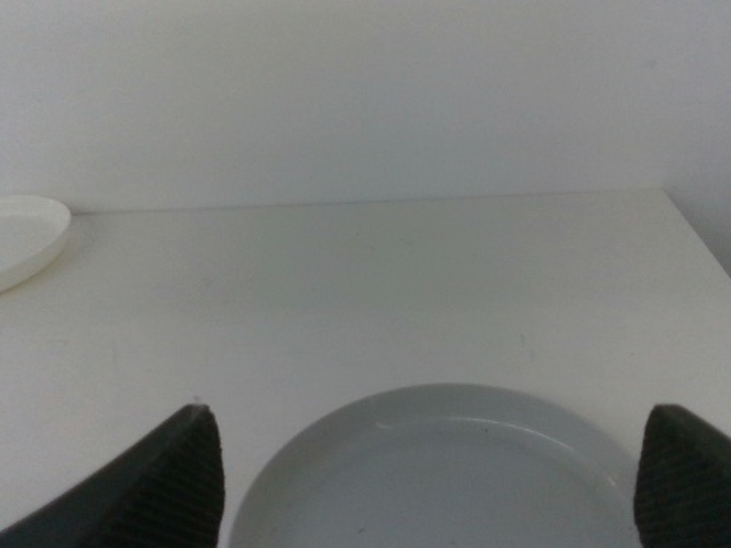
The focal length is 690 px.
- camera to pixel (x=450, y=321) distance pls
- 46.2 centimeters
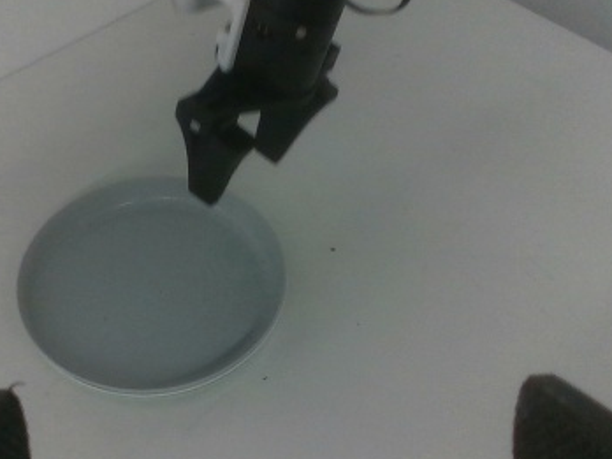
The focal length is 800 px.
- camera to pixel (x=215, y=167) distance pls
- 49.3 centimeters
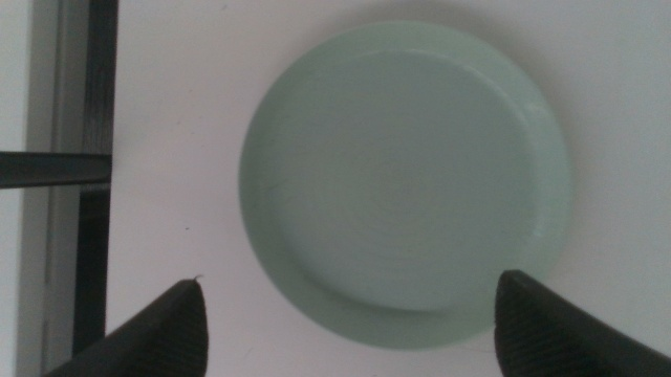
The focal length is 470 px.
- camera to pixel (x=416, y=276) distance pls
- 28.0 centimeters
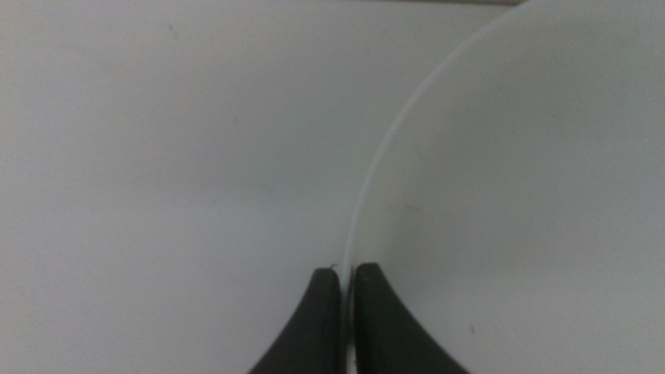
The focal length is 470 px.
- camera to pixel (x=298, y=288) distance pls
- 14.1 centimeters
